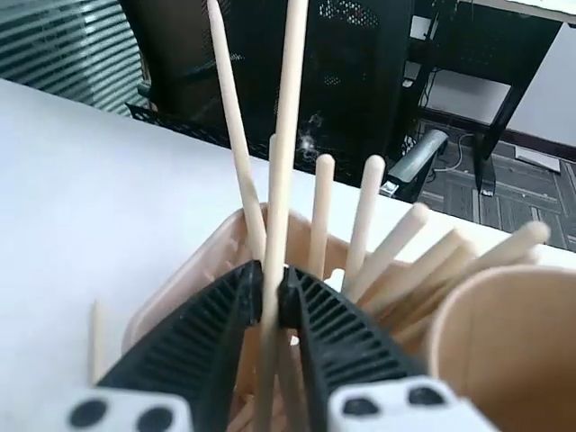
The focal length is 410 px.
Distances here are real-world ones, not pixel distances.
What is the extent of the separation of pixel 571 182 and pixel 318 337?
1.941m

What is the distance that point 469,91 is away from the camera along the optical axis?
1.792 meters

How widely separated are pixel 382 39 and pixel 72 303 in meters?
0.469

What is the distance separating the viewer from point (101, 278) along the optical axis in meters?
0.306

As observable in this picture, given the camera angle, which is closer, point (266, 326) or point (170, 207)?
point (266, 326)

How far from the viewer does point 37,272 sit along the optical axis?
304 millimetres

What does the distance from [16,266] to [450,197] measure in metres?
1.445

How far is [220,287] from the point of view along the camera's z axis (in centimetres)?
11.9

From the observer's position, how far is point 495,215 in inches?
57.25

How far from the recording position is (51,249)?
0.320 metres

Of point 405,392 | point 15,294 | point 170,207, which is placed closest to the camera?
point 405,392

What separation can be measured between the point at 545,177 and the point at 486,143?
26.3 cm

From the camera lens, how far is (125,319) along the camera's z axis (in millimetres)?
287

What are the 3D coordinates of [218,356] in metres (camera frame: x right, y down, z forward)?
(-0.014, 0.033, 0.092)

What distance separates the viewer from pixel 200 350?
0.306 feet

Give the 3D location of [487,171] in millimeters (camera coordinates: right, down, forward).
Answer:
(815, -154, 1637)

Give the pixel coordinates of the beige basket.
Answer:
(148, 315)

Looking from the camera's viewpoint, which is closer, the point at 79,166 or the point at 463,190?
the point at 79,166
